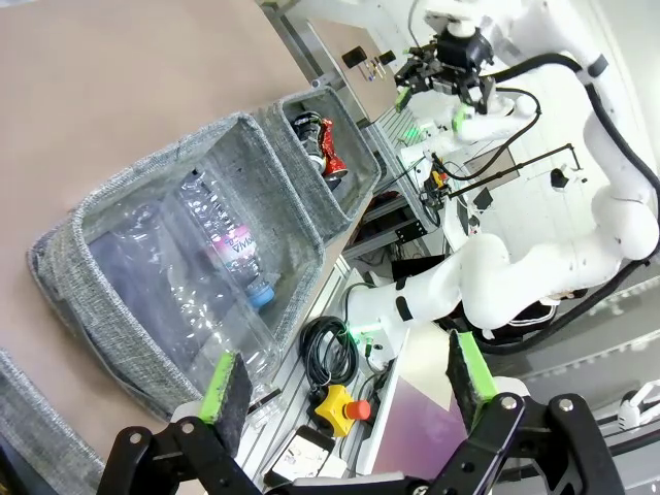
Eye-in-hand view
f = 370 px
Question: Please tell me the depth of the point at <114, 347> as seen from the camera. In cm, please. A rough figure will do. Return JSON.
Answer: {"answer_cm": 24}

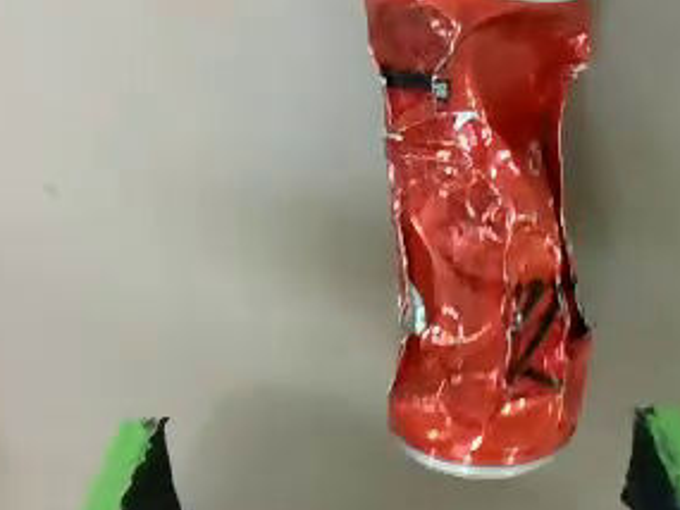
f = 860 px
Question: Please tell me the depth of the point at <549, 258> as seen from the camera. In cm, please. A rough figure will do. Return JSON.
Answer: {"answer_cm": 20}

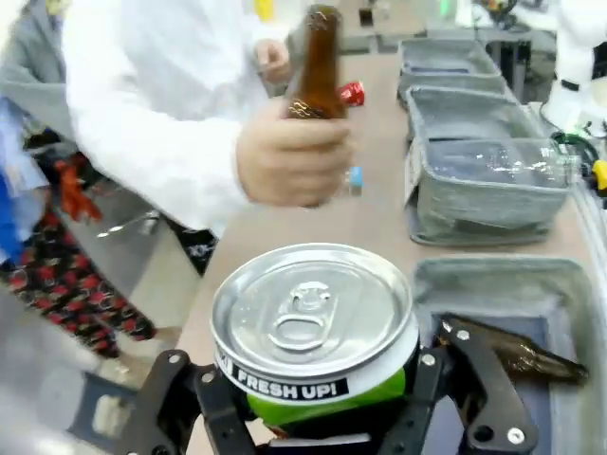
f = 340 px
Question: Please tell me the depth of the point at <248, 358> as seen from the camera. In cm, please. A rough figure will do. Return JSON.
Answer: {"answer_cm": 9}

